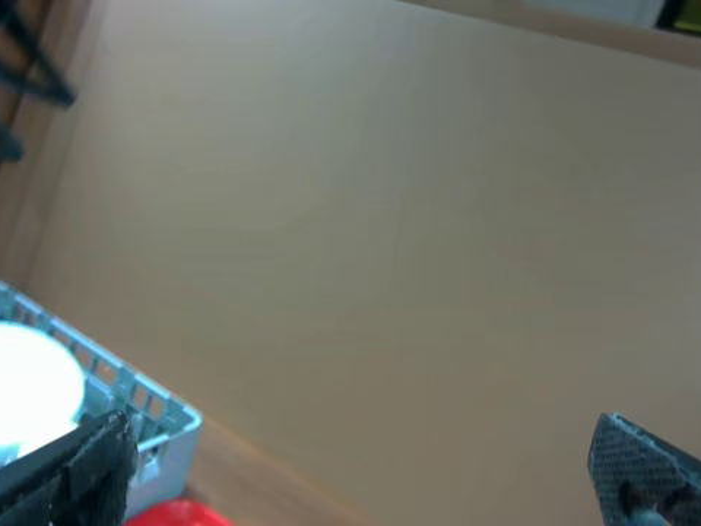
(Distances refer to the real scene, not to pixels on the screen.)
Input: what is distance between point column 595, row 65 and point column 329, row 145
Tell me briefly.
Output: Somewhere around 38.8 centimetres.
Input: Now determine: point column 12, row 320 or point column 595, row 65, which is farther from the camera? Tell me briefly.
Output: Probably point column 12, row 320.
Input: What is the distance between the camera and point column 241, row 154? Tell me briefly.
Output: About 81.9 centimetres.
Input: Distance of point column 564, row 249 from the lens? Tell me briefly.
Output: Estimated at 60.9 centimetres.
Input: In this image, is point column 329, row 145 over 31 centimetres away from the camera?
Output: yes
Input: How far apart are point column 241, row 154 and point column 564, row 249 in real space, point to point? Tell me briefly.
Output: 53.8 centimetres
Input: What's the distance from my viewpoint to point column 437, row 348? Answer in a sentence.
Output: It's about 67.2 centimetres away.
